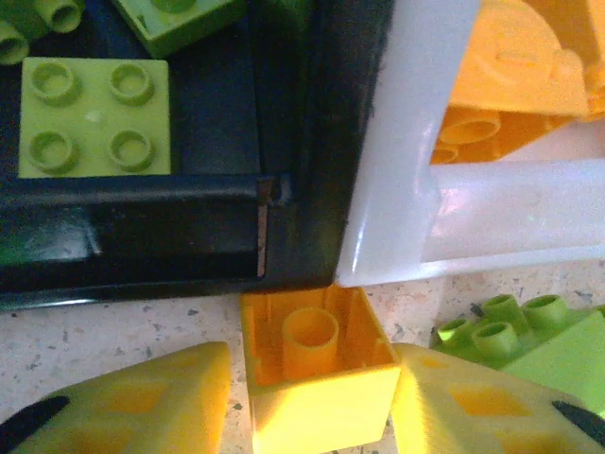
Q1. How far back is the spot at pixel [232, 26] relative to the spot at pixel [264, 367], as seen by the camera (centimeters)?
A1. It's 2.0 cm farther away.

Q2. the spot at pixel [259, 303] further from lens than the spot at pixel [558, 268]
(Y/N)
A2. N

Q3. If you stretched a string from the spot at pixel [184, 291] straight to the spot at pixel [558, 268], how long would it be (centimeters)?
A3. I get 11.9 cm.

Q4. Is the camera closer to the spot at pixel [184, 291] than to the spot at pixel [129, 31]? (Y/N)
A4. Y

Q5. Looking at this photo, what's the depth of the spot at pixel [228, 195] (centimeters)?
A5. About 6.1 cm from the camera.

